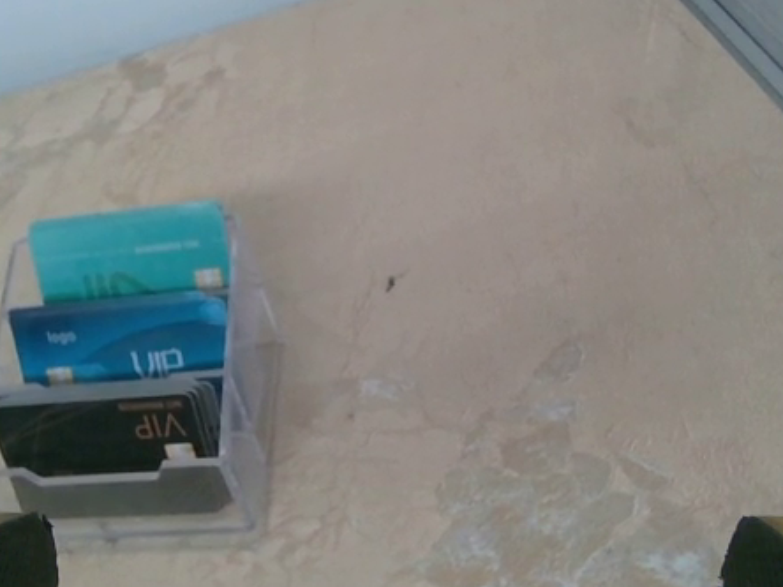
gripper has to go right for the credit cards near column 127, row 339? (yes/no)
No.
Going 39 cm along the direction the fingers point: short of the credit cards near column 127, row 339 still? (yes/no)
No.
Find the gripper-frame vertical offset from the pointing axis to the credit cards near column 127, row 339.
Down by 6.6 cm.
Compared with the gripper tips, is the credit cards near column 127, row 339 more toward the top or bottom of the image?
Top.
